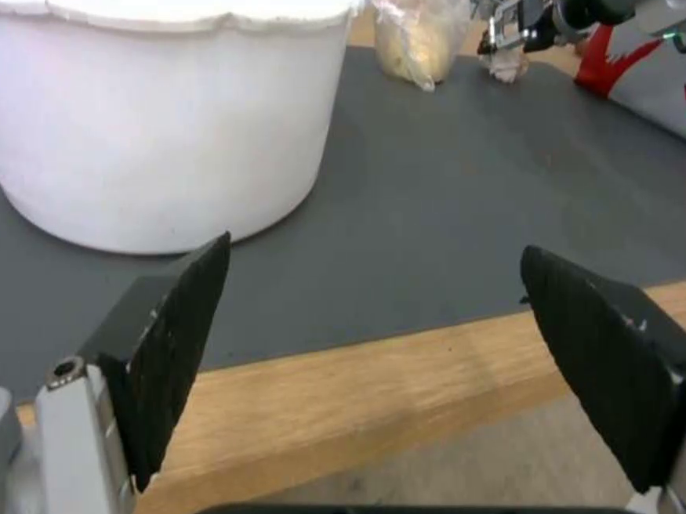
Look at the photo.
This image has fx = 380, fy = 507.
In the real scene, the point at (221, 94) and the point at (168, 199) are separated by 4.7 centimeters, point to point.
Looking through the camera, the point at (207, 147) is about 16.5 centimeters away.
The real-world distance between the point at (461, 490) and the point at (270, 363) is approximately 78.6 centimeters.
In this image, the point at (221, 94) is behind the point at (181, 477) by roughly 2.5 centimeters.
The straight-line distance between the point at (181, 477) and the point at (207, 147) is 9.9 centimeters.
